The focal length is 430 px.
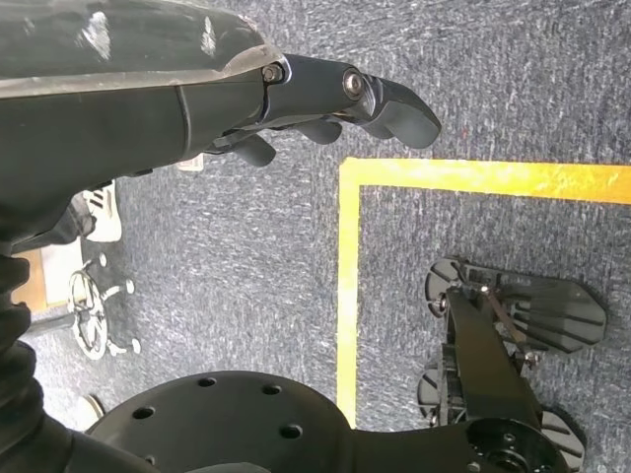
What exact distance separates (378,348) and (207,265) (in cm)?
53.7

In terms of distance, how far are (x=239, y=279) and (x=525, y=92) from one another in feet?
2.42

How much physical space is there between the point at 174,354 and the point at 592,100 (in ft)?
4.01

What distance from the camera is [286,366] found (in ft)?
3.27

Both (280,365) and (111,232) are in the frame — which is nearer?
(280,365)

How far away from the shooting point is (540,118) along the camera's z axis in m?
0.59

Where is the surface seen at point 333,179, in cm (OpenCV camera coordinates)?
(3.5, -11.0, 83.6)

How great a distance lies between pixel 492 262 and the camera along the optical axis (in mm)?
660

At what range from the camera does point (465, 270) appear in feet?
2.21

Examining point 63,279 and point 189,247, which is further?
point 63,279

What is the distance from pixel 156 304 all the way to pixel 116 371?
46.1 centimetres

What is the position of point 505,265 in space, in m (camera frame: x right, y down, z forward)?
(0.287, 0.044, 0.648)

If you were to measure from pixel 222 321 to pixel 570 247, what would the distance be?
835 millimetres

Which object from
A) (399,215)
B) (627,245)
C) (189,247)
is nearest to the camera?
(627,245)

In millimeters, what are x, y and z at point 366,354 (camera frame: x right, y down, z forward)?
(100, 232, 841)

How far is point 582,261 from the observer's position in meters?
0.58

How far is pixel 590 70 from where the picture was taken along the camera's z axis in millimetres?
549

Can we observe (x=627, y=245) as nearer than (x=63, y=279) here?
Yes

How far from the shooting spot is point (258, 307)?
40.57 inches

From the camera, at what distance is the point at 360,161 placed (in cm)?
79.2

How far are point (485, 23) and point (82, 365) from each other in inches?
75.83

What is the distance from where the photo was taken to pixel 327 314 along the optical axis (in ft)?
2.92

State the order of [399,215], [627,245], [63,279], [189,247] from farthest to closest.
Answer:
[63,279] > [189,247] > [399,215] > [627,245]
